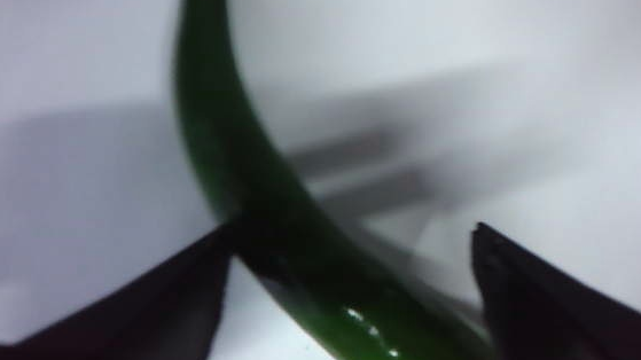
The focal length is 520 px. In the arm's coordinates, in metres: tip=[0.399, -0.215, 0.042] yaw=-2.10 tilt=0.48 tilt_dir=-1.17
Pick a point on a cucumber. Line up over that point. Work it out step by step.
Cucumber: pixel (284, 217)
Spot straight below the gripper: (351, 242)
Gap right in the image ≈ -0.019 m
Gap up in the image ≈ 0.009 m
Image right, in the arm's axes = (cos(yaw), sin(yaw)) = (cos(-2.10), sin(-2.10)) = (-0.505, -0.863)
Image up, in the arm's axes = (-sin(yaw), cos(yaw)) = (0.863, -0.505)
Move = gap right * image right + gap up * image up = -0.019 * (-0.505, -0.863) + 0.009 * (0.863, -0.505) = (0.017, 0.012) m
Target = tip + move = (0.399, -0.215) + (0.017, 0.012) = (0.416, -0.203) m
Length of the move = sqrt(0.017^2 + 0.012^2) = 0.021 m
Already lined up (within 0.02 m)? 0.021 >= 0.02, so no
